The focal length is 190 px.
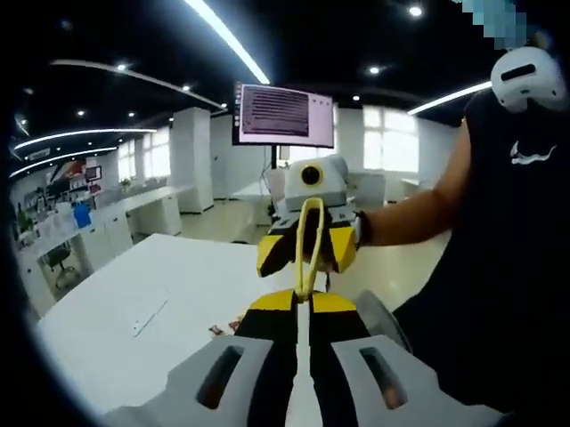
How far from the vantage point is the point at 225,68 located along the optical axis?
96.80 inches

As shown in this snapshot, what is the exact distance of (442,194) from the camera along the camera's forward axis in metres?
0.298

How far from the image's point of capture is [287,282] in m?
0.699

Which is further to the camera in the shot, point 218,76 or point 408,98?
point 408,98

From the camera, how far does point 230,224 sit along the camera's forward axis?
340.3 cm

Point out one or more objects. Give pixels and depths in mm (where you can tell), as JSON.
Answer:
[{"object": "monitor", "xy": [283, 110], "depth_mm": 912}, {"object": "pale strip", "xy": [146, 316]}, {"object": "white table", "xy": [134, 285]}, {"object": "person", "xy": [508, 268]}]

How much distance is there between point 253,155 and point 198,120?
1758 millimetres

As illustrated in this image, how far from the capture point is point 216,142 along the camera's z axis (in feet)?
15.425

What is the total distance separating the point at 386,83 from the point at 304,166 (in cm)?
430.6

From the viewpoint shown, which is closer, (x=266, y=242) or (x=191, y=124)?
(x=266, y=242)

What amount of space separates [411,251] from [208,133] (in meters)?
5.177

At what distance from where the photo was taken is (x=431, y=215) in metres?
0.295

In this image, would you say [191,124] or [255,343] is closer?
[255,343]

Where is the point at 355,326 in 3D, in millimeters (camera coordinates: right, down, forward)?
(25, 50, 68)

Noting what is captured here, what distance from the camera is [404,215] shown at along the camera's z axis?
302 millimetres

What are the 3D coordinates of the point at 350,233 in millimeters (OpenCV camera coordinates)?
(42, 18, 148)

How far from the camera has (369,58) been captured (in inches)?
88.08

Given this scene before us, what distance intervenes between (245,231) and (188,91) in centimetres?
302.3
